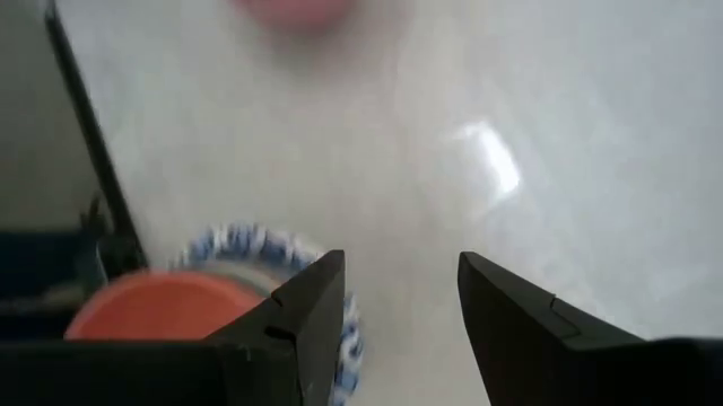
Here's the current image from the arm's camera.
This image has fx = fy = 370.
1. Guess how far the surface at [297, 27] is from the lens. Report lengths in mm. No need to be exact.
358 mm
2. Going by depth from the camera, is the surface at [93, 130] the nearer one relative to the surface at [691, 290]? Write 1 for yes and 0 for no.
0
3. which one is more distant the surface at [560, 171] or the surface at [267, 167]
the surface at [267, 167]
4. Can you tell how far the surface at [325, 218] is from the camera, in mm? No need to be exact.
349 mm
